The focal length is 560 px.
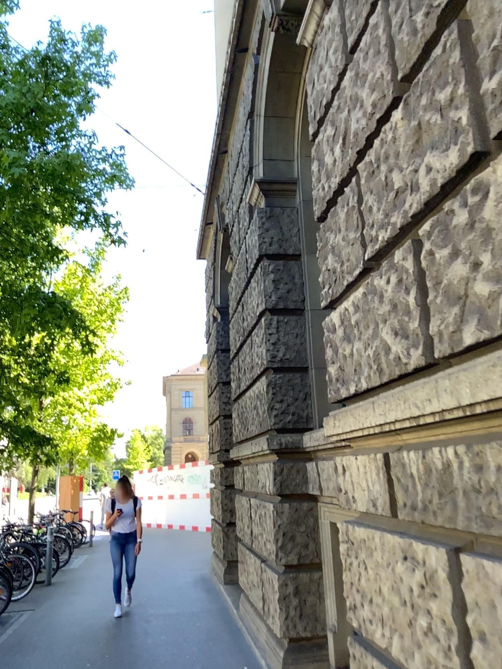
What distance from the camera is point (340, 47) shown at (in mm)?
2643

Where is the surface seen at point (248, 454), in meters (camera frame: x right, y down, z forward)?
(-0.03, 1.06, 4.81)

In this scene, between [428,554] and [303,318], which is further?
[303,318]

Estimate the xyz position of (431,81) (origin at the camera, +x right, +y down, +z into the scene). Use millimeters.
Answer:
(574, -806, 1782)

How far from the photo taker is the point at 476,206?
152 cm

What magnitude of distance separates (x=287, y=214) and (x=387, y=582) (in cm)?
351

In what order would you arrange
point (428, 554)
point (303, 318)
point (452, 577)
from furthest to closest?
point (303, 318) > point (428, 554) > point (452, 577)

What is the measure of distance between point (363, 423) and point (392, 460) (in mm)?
279

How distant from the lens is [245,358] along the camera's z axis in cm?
495

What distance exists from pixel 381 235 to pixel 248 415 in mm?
2925

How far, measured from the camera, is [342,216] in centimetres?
263

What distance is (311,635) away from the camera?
4.24m

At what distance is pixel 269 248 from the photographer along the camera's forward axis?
4879 millimetres

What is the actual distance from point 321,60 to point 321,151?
48cm

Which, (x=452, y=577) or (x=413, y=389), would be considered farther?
(x=413, y=389)

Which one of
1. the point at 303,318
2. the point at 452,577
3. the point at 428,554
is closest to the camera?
the point at 452,577

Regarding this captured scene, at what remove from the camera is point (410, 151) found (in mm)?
1926

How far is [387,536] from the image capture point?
2.12m

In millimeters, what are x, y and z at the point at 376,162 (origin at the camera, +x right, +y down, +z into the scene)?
(495, -678, 2213)

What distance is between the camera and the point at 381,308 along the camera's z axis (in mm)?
2186

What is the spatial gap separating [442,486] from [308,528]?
2.83 metres

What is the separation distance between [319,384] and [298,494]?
0.88m
